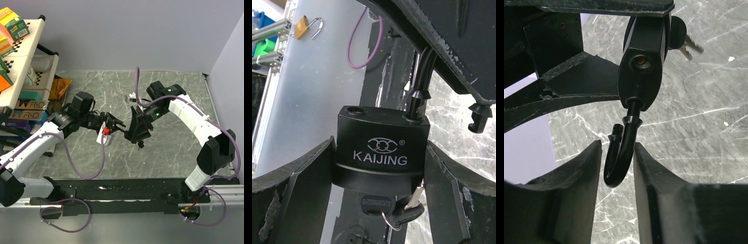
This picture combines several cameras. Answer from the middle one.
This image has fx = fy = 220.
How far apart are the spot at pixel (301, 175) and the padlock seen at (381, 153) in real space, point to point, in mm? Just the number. 41
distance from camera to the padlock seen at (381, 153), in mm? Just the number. 116
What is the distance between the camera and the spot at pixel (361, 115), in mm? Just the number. 130
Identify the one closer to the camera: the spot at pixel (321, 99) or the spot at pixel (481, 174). spot at pixel (481, 174)
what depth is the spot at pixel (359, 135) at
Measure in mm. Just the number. 128
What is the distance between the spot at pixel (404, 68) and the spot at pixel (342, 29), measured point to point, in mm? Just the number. 253
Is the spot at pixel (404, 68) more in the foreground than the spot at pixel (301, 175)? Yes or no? No.
